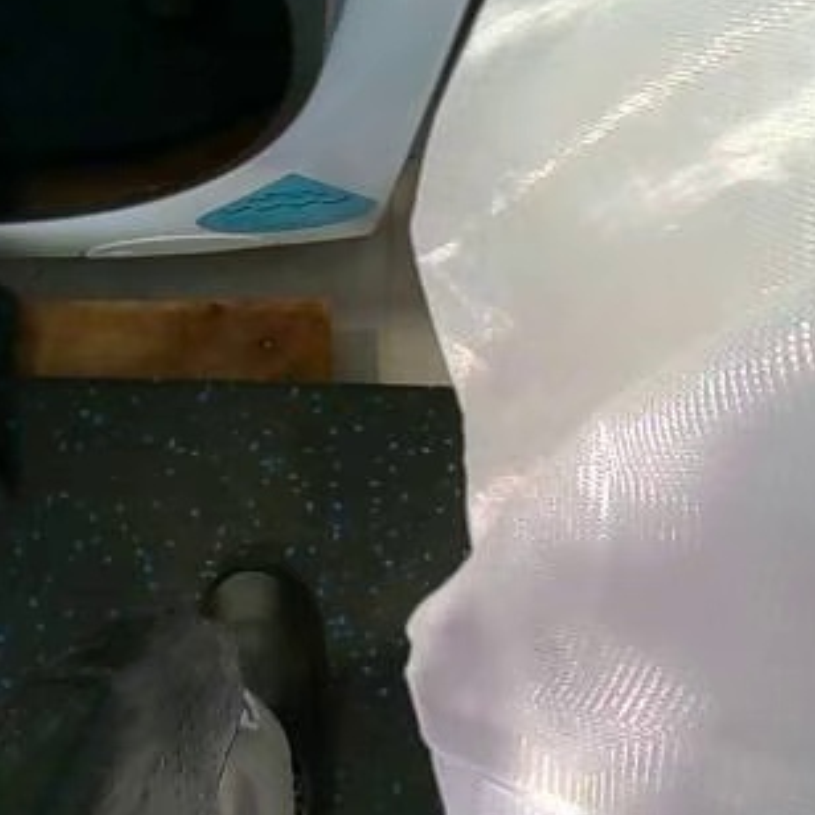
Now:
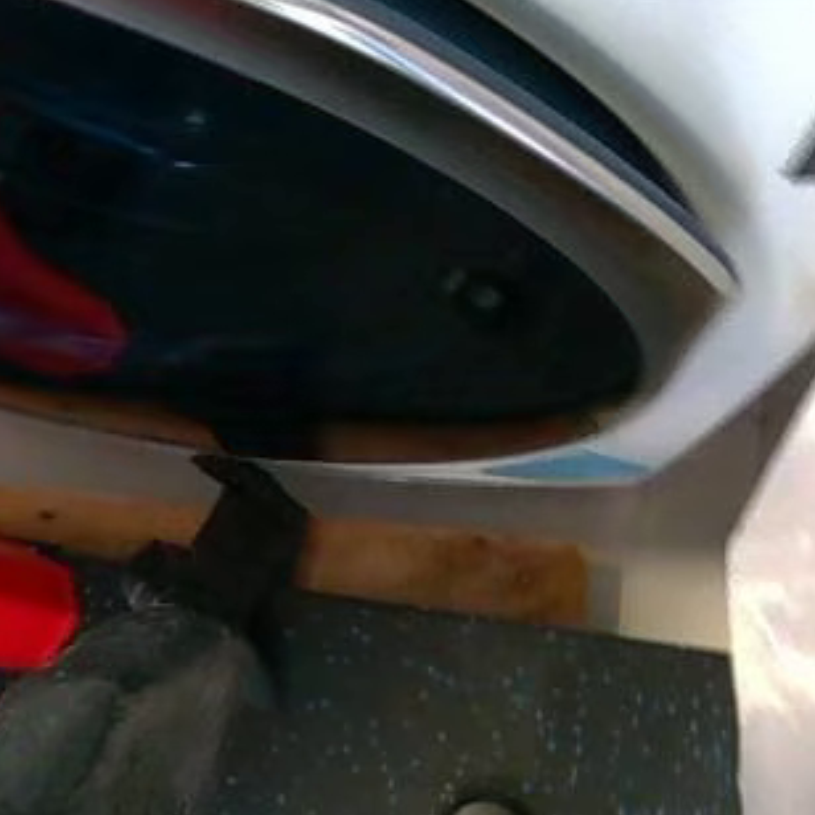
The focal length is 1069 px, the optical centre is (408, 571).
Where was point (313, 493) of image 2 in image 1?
[22, 277]
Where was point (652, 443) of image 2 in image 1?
[362, 159]
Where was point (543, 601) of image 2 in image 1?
[289, 364]
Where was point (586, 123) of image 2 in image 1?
out of view
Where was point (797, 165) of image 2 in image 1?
out of view
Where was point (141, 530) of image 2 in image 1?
out of view
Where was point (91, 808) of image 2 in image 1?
on the gripper
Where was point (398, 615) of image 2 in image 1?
[129, 390]
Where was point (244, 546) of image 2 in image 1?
out of view
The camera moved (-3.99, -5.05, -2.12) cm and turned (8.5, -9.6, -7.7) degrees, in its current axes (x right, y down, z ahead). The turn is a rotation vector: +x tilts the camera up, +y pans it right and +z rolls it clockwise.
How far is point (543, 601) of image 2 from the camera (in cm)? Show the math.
Match in image 1: (289, 364)
Lens distortion: small
Corrected for the turn = (289, 364) rotated by (-8.5, 9.6, 7.7) degrees = (487, 524)
Parallax in y = 524 - 601 = -77 px
Pixels from centre = 524 - 571 = -47 px
Depth = (focal length * move down - pixels from centre * move ahead) / parallax = (1069 * (-5.05) - (-47) * (-2.12)) / (-77) = (-5398.45 - 99.64) / (-77) = -5498.09 / (-77) = 71.4 cm
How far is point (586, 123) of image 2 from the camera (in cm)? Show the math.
Match in image 1: out of view, so can't triangulate
Estimated depth ~ 19.6 cm
